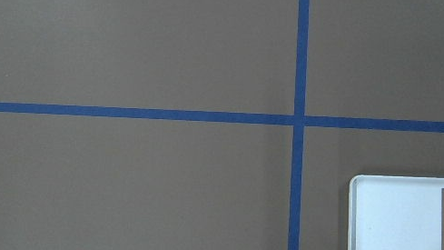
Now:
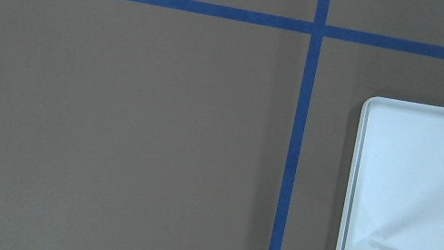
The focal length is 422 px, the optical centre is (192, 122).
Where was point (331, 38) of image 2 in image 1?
[312, 127]
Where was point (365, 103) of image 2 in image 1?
[351, 180]
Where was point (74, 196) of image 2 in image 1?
out of view
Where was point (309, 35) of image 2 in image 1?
[291, 127]
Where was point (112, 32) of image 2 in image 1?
[123, 146]
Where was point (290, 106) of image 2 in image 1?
[284, 191]
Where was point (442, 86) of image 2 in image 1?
[420, 157]
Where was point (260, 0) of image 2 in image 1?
[244, 103]
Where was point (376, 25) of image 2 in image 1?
[349, 110]
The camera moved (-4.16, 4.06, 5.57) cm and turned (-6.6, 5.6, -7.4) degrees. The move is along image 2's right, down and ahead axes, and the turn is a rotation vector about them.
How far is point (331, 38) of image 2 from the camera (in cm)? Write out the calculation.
Same point in image 1: (312, 127)
Lens distortion: small
Without the rotation = (312, 127) rotated by (6.6, -5.6, 7.4) degrees = (270, 91)
Disparity in x = 270 − 331 = -61 px
Pixels from centre = 270 − 192 = 78 px
Depth = (focal length × move right − pixels from centre × move ahead) ÷ disparity = (422 × (-4.16) − 78 × 5.57) ÷ (-61) = (-1755.52 − 434.46) ÷ (-61) = -2189.98 ÷ (-61) = 35.9 cm
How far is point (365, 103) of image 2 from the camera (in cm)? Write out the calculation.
Same point in image 1: (351, 180)
Lens distortion: small
Without the rotation = (351, 180) rotated by (6.6, -5.6, 7.4) degrees = (299, 147)
Disparity in x = 299 − 365 = -66 px
Pixels from centre = 299 − 192 = 107 px
Depth = (focal length × move right − pixels from centre × move ahead) ÷ disparity = (422 × (-4.16) − 107 × 5.57) ÷ (-66) = (-1755.52 − 595.99) ÷ (-66) = -2351.51 ÷ (-66) = 35.6 cm
